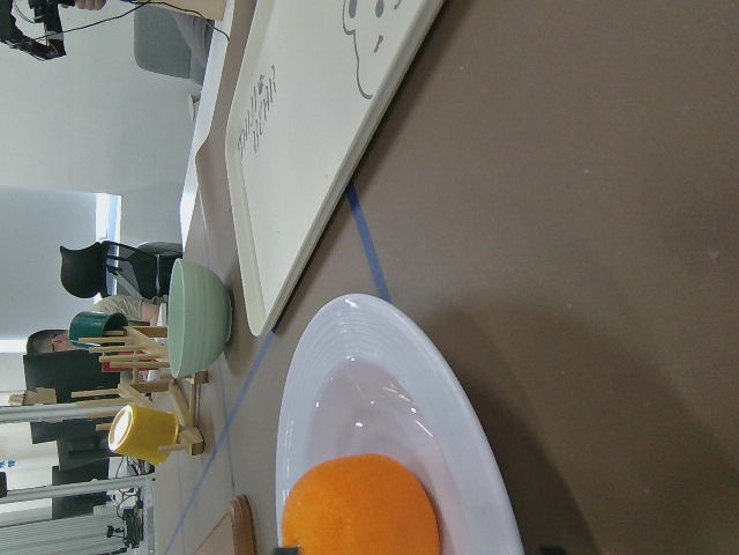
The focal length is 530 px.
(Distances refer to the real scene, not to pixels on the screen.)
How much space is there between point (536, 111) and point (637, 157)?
47mm

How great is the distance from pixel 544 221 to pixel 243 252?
0.386m

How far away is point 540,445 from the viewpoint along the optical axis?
0.598ft

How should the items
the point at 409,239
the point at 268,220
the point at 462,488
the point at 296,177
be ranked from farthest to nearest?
the point at 268,220, the point at 296,177, the point at 409,239, the point at 462,488

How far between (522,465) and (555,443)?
1.9 centimetres

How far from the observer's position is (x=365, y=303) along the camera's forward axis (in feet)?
0.740

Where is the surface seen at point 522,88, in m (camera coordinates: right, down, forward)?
(0.056, -0.069, 0.195)

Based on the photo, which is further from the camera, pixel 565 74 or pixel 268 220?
pixel 268 220

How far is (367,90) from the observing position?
305mm

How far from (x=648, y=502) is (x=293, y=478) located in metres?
0.204

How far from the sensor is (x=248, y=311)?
48.5cm

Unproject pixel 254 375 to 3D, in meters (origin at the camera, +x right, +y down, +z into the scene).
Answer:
(-0.110, 0.095, 0.508)

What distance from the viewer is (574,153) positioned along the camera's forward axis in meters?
0.173

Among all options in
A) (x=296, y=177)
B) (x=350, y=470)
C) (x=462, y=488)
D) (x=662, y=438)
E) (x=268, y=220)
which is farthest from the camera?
(x=268, y=220)

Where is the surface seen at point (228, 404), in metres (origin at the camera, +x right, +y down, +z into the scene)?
(-0.162, 0.147, 0.609)

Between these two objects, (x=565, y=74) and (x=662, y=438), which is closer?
(x=662, y=438)

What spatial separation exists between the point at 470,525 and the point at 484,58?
0.568 feet

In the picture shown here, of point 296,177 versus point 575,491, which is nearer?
point 575,491

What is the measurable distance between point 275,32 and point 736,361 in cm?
45.0

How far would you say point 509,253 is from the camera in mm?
199

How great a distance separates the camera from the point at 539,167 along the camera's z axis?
0.613 feet

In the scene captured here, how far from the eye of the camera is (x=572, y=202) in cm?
17.4

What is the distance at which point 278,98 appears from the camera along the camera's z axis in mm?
457
